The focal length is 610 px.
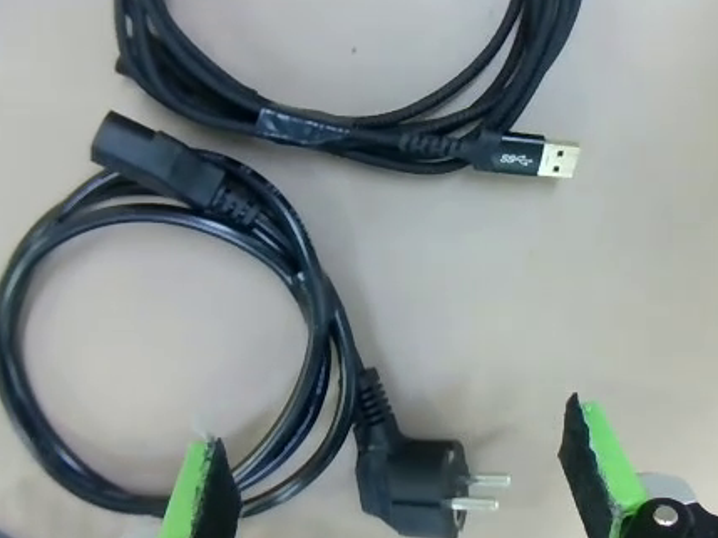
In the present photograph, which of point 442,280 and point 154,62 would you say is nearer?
point 154,62

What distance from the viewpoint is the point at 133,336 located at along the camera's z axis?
23.2 cm

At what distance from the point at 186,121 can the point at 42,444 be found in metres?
0.153

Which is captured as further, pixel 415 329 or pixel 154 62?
pixel 415 329

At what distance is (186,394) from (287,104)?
11.9 cm

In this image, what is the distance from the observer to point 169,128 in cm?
21.5

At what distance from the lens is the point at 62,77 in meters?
0.216

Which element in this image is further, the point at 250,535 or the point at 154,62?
the point at 250,535

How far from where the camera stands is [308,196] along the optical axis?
215 mm

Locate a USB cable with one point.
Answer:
(355, 134)

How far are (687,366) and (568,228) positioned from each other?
7.5cm

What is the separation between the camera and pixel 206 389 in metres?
0.232

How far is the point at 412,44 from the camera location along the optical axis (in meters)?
0.202

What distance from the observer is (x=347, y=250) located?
0.217 metres

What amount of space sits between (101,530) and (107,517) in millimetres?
10

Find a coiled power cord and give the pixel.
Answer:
[12,361]

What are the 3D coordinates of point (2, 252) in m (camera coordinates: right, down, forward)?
(-0.155, -0.008, 0.232)

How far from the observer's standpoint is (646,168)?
0.200 m

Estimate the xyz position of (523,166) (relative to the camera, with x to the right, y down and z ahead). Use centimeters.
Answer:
(5.2, -3.3, 18.7)
